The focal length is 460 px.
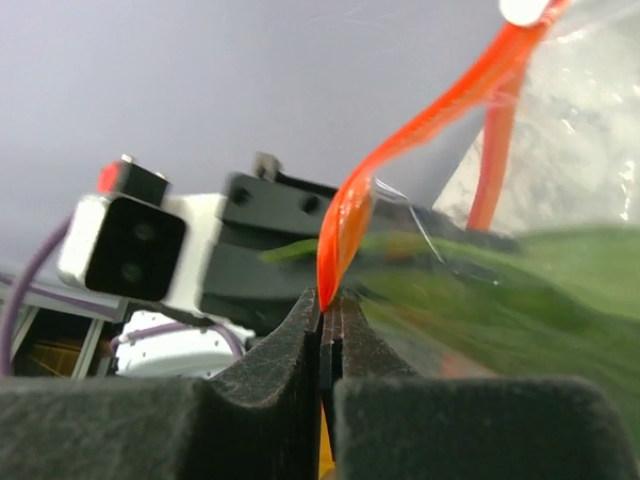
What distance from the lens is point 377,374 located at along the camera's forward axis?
78mm

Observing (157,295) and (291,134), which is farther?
(291,134)

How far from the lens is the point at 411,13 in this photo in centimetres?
53.6

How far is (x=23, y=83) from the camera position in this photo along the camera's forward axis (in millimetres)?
534

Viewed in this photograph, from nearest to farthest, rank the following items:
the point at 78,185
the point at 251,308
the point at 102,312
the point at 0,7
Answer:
1. the point at 251,308
2. the point at 0,7
3. the point at 78,185
4. the point at 102,312

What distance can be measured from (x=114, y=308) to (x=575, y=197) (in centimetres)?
62.4

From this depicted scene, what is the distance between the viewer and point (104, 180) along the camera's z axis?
8.20 inches

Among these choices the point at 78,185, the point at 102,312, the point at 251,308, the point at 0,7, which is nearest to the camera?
the point at 251,308

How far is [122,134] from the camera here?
0.579 metres

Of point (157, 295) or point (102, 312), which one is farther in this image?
point (102, 312)

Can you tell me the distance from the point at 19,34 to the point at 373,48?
386 mm

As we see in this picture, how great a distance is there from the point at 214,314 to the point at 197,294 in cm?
1.4

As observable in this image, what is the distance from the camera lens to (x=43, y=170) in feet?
1.949

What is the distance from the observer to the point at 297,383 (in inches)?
2.98

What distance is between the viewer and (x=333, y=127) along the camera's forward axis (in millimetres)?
606

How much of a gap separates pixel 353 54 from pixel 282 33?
8.7 centimetres

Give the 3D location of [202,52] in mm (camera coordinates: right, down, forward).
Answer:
(-134, -215, 537)

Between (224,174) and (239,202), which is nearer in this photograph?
(239,202)

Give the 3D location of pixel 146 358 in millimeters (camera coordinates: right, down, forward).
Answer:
(-157, 107, 428)

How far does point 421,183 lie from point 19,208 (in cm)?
54.0

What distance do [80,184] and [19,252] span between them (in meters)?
0.142

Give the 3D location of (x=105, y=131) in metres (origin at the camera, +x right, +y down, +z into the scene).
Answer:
(-0.259, -0.132, 0.575)

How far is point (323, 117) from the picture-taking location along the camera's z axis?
59.7 centimetres
